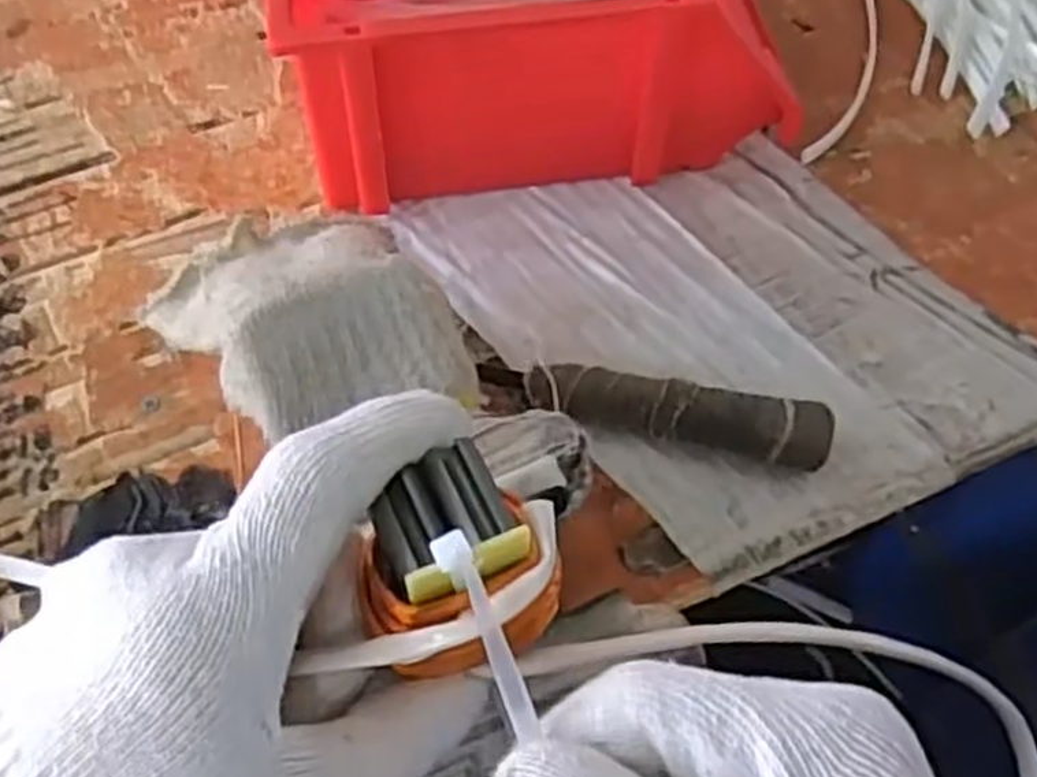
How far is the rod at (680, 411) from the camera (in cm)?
45.5
